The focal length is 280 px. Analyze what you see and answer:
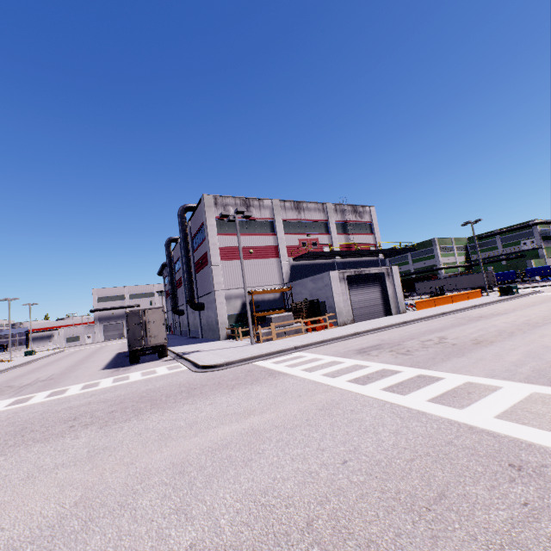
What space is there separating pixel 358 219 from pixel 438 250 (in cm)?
4905

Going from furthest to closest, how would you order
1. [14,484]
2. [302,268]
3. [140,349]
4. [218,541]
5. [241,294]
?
1. [302,268]
2. [241,294]
3. [140,349]
4. [14,484]
5. [218,541]

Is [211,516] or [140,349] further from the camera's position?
[140,349]

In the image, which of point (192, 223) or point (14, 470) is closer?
point (14, 470)

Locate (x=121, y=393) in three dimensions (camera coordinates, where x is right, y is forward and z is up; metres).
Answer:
(-6.64, 11.91, -5.08)

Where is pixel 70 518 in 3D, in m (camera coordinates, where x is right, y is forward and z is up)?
(-3.10, 4.16, -3.68)

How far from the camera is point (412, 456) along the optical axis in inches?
176

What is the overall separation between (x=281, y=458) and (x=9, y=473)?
19.7 feet

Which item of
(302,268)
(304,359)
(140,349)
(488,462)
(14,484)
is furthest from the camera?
(302,268)

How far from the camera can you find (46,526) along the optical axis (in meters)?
4.06

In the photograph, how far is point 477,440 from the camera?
4.67 m

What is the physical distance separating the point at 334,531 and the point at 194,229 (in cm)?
3355

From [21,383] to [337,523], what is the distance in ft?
80.7

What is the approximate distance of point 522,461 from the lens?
4004 millimetres

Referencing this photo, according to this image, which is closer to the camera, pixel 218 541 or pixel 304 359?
pixel 218 541

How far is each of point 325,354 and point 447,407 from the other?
8131mm

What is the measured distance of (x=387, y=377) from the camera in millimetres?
8773

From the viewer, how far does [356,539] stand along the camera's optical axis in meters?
3.11

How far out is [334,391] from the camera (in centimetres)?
820

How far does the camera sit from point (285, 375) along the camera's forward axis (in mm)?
10836

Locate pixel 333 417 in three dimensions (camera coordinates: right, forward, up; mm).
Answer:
(1342, 6363, -3291)

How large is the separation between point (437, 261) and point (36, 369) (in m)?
83.7

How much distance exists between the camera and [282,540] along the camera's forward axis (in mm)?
3236
